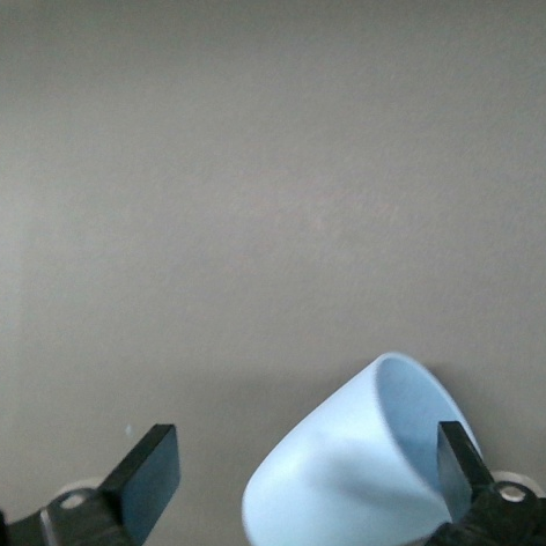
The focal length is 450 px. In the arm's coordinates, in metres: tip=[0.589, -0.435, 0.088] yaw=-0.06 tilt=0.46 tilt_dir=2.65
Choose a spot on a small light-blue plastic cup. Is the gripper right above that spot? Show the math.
Small light-blue plastic cup: pixel (352, 474)
Where the gripper would land: (326, 442)
Offset right in the image ≈ 0.011 m
Offset up in the image ≈ -0.010 m
Image right, in the arm's axes = (cos(yaw), sin(yaw)) = (cos(-0.06), sin(-0.06)) = (0.998, -0.060)
Image up, in the arm's axes = (-sin(yaw), cos(yaw)) = (0.060, 0.998)
Move = offset right × image right + offset up × image up = 0.011 × (0.998, -0.060) + (-0.010) × (0.060, 0.998) = (0.010, -0.011) m
Target = tip + move = (0.589, -0.435) + (0.010, -0.011) = (0.599, -0.446) m
Distance to move = √(0.010² + (-0.011)²) = 0.015 m
Lined up (within 0.02 m)? 0.015 < 0.02, so yes
